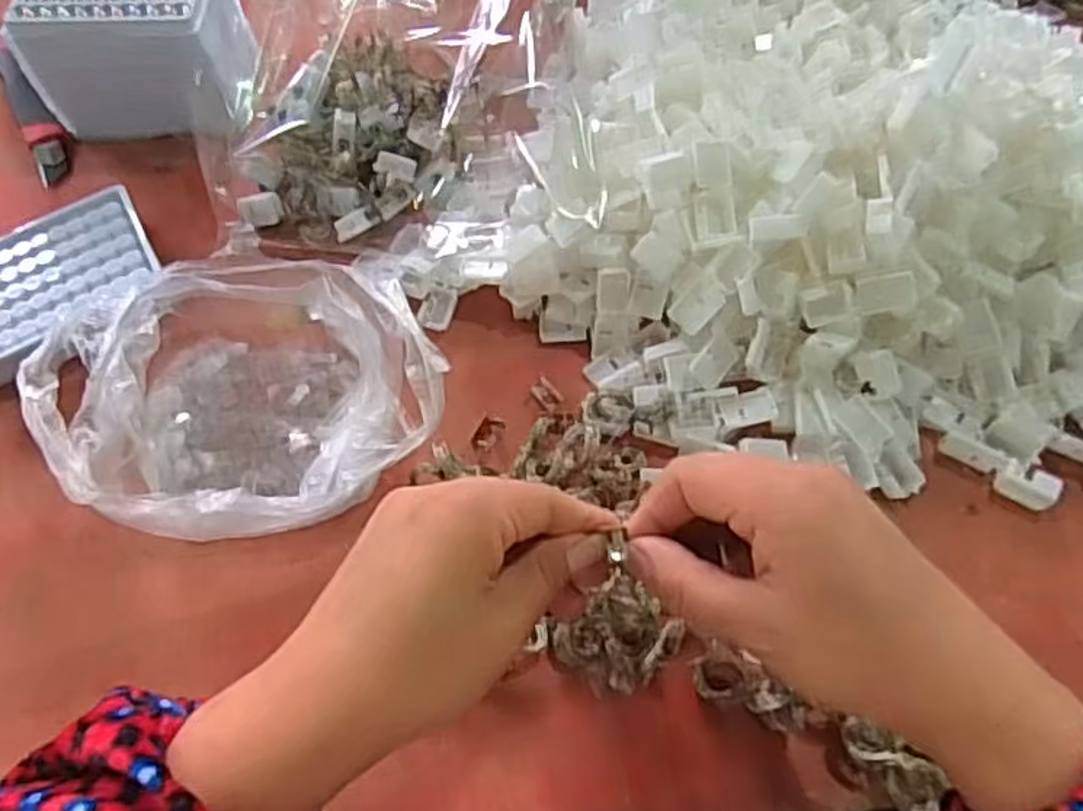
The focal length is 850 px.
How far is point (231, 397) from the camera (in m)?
0.43
